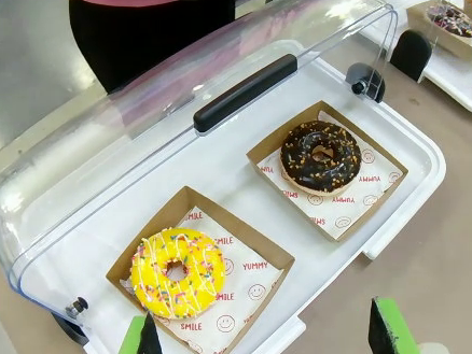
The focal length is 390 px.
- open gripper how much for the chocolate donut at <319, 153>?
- about 0.090 m
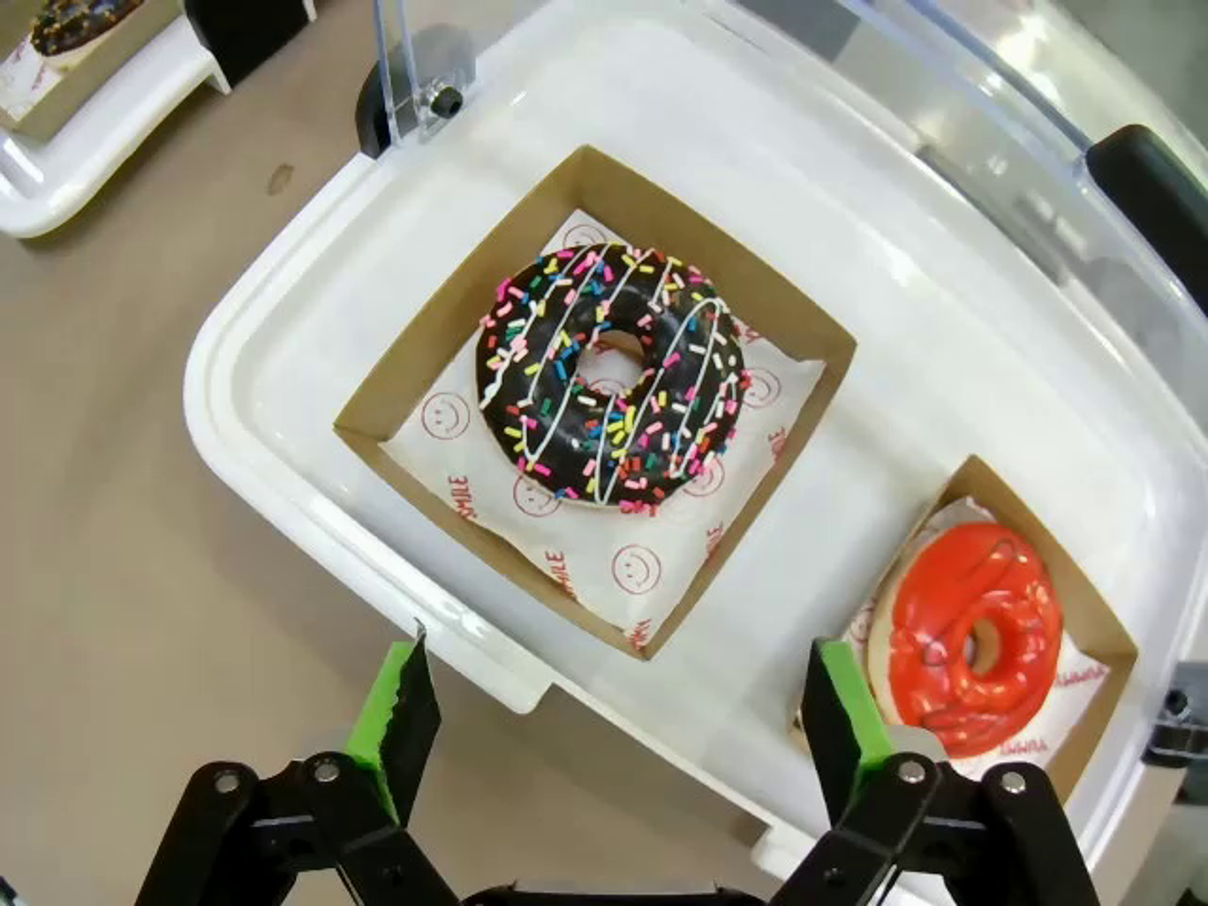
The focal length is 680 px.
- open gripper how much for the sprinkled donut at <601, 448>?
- about 0.089 m
